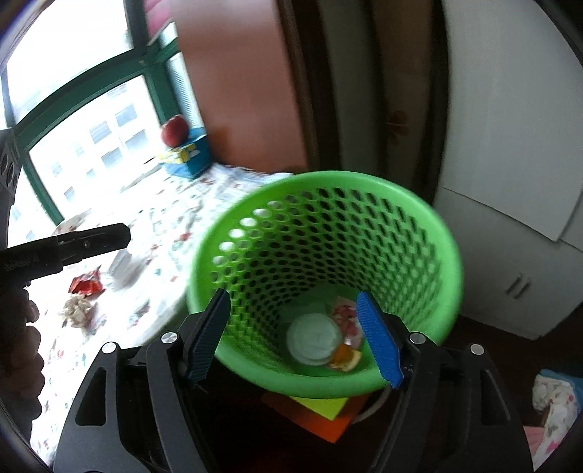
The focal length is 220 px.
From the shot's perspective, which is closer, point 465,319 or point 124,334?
point 124,334

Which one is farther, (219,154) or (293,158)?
(219,154)

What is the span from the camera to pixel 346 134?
0.399 metres

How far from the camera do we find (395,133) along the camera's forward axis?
49.8cm

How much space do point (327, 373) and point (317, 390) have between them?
0.236 metres

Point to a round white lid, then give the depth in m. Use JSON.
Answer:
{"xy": [313, 340], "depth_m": 0.337}

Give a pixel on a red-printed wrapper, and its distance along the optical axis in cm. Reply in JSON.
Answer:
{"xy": [346, 316], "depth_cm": 37.5}

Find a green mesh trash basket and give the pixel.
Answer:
[328,203]

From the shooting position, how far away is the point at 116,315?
248 millimetres

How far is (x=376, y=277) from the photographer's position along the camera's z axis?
34.5 cm

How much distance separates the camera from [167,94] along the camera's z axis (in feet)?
2.195

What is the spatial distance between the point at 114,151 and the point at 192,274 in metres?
0.832

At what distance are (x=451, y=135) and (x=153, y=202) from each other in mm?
700

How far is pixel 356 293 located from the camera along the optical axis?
40.0 cm

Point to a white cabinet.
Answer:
[510, 145]

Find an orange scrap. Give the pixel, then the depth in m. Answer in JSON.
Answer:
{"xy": [346, 358], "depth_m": 0.315}

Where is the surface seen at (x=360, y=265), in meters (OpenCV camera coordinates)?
(0.115, 0.052, 0.369)

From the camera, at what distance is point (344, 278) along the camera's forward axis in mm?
407

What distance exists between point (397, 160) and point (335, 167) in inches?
11.14

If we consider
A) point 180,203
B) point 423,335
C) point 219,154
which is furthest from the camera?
point 219,154

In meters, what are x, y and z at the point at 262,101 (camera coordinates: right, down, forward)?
(-0.049, -0.216, 0.316)

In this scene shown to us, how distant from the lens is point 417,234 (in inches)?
9.22

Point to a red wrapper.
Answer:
(85,284)
